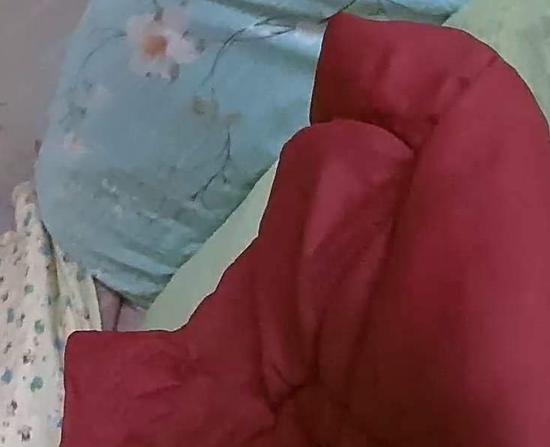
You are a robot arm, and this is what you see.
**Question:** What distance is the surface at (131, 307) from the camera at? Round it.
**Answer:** 95 cm

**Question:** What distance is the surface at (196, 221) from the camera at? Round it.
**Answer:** 72 cm

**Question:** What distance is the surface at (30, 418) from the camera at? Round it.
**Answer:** 65 cm

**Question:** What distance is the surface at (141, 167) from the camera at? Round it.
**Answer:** 65 cm

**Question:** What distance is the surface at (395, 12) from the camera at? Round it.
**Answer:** 42 cm

